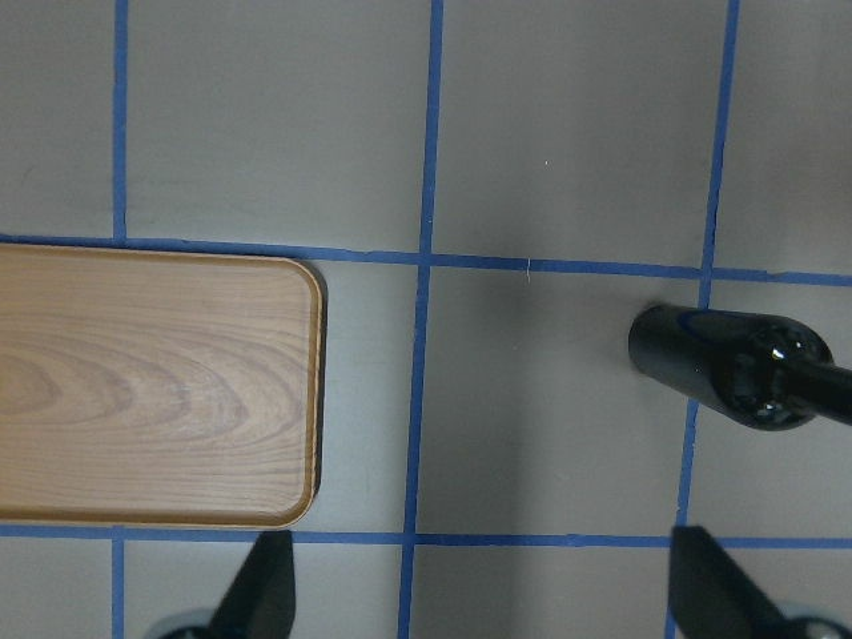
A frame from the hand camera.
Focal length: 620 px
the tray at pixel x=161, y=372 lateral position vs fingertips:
left 23 centimetres
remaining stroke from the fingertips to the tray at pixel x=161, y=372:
34 centimetres
